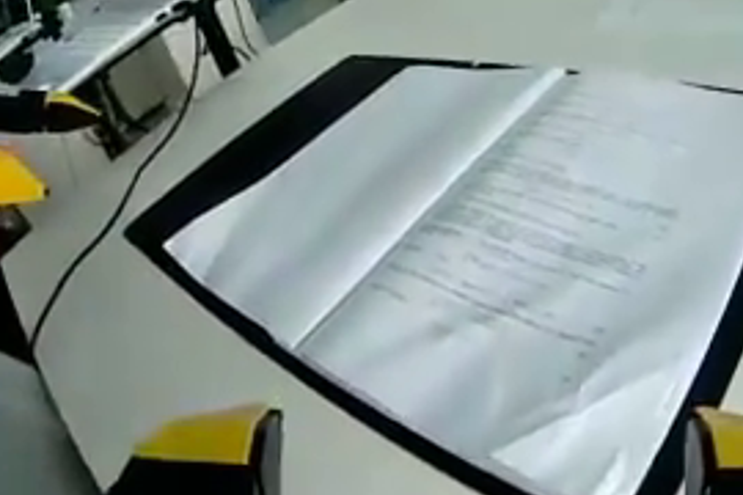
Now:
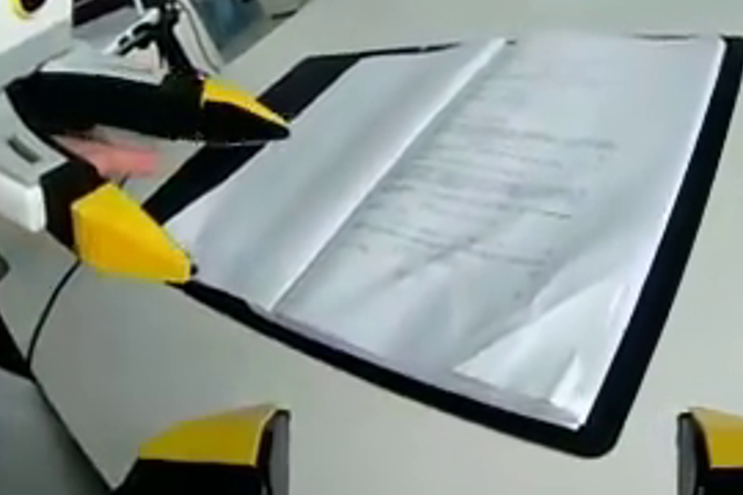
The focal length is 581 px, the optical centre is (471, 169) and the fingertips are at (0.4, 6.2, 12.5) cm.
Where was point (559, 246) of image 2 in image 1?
[611, 326]
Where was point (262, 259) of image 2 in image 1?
[289, 288]
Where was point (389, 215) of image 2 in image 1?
[429, 261]
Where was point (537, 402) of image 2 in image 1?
out of view
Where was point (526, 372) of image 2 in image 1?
[567, 468]
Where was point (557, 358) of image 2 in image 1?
[599, 457]
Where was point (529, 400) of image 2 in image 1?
out of view
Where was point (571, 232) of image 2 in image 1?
[625, 311]
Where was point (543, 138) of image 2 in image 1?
[601, 195]
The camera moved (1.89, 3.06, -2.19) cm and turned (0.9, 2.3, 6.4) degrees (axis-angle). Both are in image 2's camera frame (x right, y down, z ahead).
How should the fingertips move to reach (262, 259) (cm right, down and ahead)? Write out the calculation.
Match in image 1: (289, 288)
Lens distortion: small
With the camera's turn undone = (289, 288) rotated by (-0.9, -2.3, -6.4) degrees = (278, 320)
Parallax in y = 320 - 259 = 61 px
Pixels from centre = 320 - 169 = 151 px
Depth = (focal length · move down - pixels from centre · move ahead) / parallax = (581 · 3.06 - 151 · (-2.19)) / 61 = (1777.86 - (-330.69)) / 61 = 2108.55 / 61 = 34.6 cm
Right of the camera ≈ -13.1 cm
Down from the camera ≈ 5.7 cm
From the fingertips = (right, down, depth) - fingertips = (-13.1, 5.7, 34.6) - (0.4, 6.2, 12.5) = (-13.5, -0.5, 22.1) cm
If I closed now, would that point be between the fingertips? no
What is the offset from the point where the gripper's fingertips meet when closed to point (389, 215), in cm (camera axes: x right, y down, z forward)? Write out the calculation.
Match in image 1: (429, 261)
Lens distortion: small
With the camera's turn undone = (429, 261) rotated by (-0.9, -2.3, -6.4) degrees = (416, 276)
Parallax in y = 276 - 215 = 61 px
Pixels from centre = 276 - 169 = 107 px
Depth = (focal length · move down - pixels from centre · move ahead) / parallax = (581 · 3.06 - 107 · (-2.19)) / 61 = (1777.86 - (-234.33)) / 61 = 2012.19 / 61 = 33.0 cm
Right of the camera = (x - centre x) · depth / focal length = (389 - 471) · 33.0 / 581 = -4.7 cm
Down from the camera = (y - centre y) · depth / focal length = (215 - 169) · 33.0 / 581 = 2.6 cm
From the fingertips = (right, down, depth) - fingertips = (-4.7, 2.6, 33.0) - (0.4, 6.2, 12.5) = (-5.1, -3.6, 20.5) cm
If I closed now, would that point be between the fingertips? no
